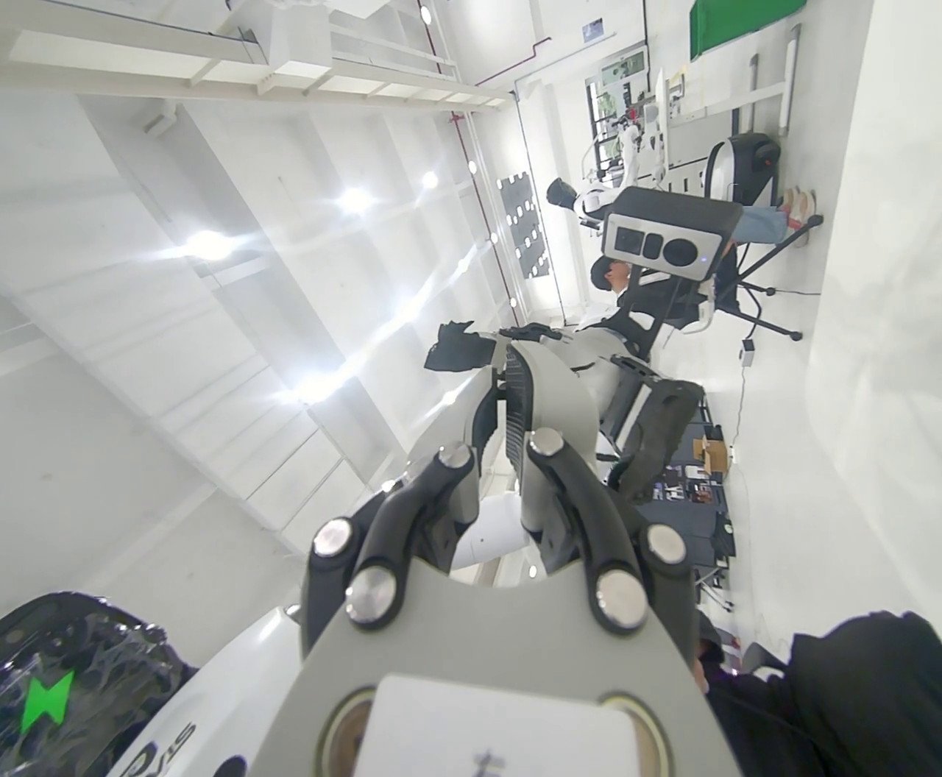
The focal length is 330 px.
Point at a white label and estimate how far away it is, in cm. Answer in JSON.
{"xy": [427, 727], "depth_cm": 4.5}
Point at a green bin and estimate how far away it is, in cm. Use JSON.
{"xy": [717, 23], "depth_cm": 164.5}
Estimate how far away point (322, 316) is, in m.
4.621
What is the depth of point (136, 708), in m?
0.360
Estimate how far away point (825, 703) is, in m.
0.555
